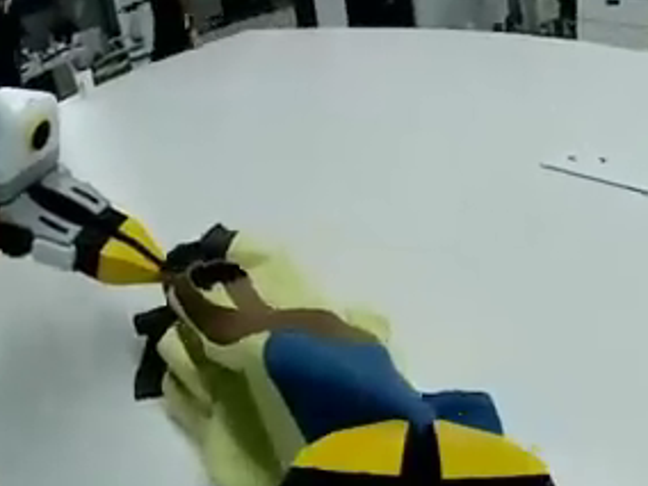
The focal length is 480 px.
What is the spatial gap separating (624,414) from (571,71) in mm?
687

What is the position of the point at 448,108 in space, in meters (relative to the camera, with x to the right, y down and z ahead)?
(0.176, -0.193, 0.652)

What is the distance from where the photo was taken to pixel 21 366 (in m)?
0.358

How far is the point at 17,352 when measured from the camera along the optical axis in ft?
1.232

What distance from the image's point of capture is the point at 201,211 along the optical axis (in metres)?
0.528

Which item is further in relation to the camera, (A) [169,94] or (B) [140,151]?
(A) [169,94]

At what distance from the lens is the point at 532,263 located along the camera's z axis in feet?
1.122

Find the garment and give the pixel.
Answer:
(272, 377)

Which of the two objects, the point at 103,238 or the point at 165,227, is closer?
the point at 103,238

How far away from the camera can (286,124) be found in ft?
2.359

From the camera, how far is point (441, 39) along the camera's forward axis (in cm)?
106.8

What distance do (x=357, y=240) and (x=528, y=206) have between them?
15.8cm

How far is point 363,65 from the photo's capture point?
37.54 inches

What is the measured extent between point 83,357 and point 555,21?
3.434 metres

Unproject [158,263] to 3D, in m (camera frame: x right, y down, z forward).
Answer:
(-0.117, 0.016, 0.326)

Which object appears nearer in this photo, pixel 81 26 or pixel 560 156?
pixel 560 156

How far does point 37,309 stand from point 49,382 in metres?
0.120

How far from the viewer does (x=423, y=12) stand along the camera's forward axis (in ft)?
8.385
